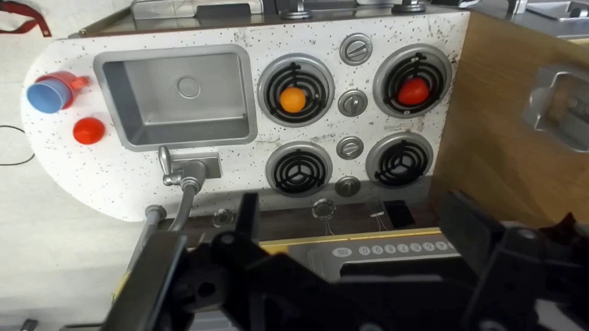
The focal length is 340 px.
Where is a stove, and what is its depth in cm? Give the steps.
Position in the image: (300, 170)
Endpoints: (265, 169), (332, 169)
Size in the image = 332 - 265 = 67 px
True size ≈ 13.1 cm
Distance = focal length × true size / size in the image = 340 × 13.1 / 67 = 66.5 cm
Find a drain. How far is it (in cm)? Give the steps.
Position in the image: (189, 88)
Endpoints: (180, 79), (196, 95)
Size in the image = √((196 - 180)² + (95 - 79)²) = 23 px
True size ≈ 4.2 cm
Distance = focal length × true size / size in the image = 340 × 4.2 / 23 = 62.1 cm
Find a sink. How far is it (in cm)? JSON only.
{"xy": [198, 110], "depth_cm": 67.3}
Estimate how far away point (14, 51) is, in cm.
105.4
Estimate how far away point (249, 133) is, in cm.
61.8
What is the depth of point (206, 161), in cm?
65.2
